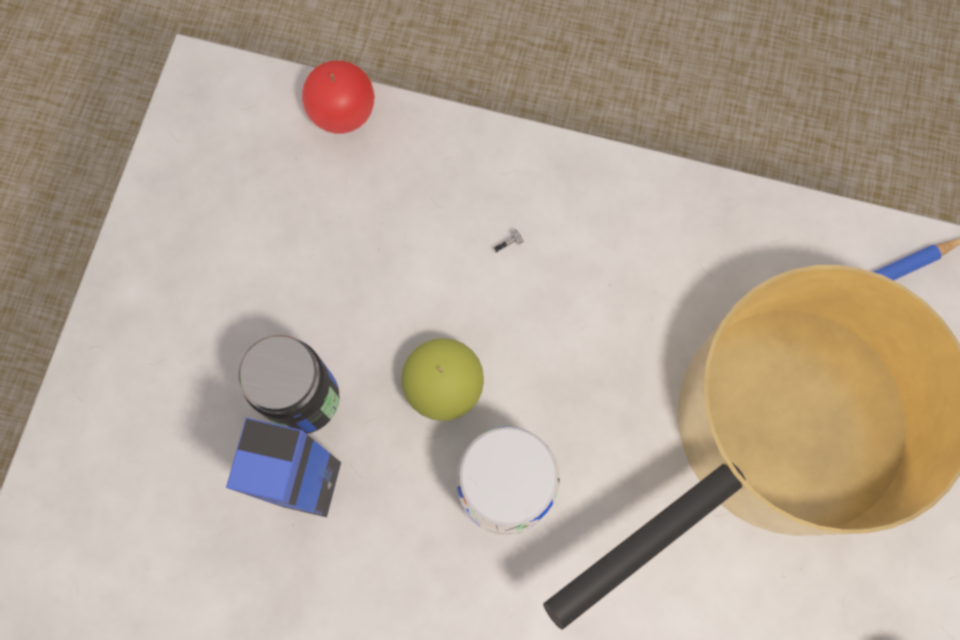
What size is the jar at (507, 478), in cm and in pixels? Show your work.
Actual span ≈ 7.8 cm
Endpoints: (469, 517), (544, 442)
Span in the image = √((544 - 469)² + (517 - 442)²) = 106 px
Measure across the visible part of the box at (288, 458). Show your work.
Actual span ≈ 4.9 cm
Endpoints: (275, 504), (297, 429)
Span in the image = √((297 - 275)² + (504 - 429)²) = 78 px
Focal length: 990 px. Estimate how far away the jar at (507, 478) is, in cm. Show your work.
Depth = focal length · actual span / span in the image = 990 · 7.8 / 106 = 72.8 cm
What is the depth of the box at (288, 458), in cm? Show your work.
Depth = focal length · actual span / span in the image = 990 · 4.9 / 78 = 62.2 cm
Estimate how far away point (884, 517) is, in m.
0.749
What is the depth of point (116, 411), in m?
0.838
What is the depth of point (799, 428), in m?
0.829
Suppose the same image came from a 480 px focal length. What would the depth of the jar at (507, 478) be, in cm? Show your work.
Depth = focal length · actual span / span in the image = 480 · 7.8 / 106 = 35.3 cm
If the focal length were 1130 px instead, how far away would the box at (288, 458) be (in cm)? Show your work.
Depth = focal length · actual span / span in the image = 1130 · 4.9 / 78 = 71.0 cm
